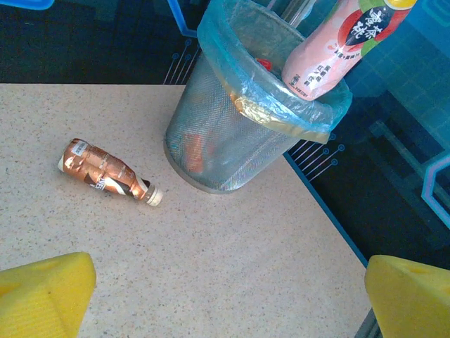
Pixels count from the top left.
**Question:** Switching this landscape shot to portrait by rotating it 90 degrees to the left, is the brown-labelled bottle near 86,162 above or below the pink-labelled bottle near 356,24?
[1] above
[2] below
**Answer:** [2]

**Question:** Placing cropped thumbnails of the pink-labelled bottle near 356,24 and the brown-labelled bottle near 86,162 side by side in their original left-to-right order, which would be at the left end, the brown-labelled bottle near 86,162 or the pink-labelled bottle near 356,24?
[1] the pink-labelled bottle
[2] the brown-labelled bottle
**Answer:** [2]

